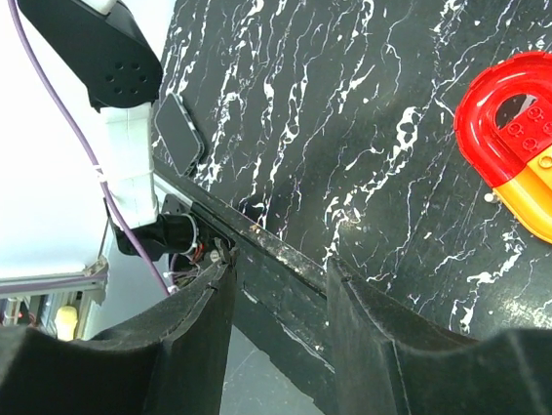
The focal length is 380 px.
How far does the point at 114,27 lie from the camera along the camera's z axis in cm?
29.8

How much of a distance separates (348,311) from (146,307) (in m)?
0.705

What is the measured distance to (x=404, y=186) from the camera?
1.272 ft

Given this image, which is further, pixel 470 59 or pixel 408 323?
pixel 470 59

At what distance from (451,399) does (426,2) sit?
42.8 centimetres

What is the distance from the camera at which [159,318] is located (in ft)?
0.281

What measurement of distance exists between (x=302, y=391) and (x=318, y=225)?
0.204 metres

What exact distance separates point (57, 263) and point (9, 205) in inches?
6.43

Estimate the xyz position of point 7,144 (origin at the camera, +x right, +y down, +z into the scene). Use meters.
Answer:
(-0.472, -0.111, 0.676)

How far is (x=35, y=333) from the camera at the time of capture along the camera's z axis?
0.036m

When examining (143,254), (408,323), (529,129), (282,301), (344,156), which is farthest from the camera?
(143,254)

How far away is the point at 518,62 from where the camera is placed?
28.7 centimetres

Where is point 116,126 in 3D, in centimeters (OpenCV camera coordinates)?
(-15.8, -8.0, 38.2)

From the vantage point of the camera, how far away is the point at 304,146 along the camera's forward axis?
48.0cm

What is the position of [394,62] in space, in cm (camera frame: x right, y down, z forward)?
(12.5, -15.4, 40.2)

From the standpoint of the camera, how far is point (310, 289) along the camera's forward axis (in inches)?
18.41

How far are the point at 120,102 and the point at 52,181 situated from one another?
506 millimetres

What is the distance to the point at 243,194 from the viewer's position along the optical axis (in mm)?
555

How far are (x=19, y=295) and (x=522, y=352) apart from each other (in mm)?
914

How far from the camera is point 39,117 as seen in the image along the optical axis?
691mm

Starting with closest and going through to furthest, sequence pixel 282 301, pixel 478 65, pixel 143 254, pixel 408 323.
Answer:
pixel 408 323 < pixel 478 65 < pixel 282 301 < pixel 143 254

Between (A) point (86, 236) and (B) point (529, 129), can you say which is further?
(A) point (86, 236)

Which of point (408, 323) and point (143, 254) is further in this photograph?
point (143, 254)
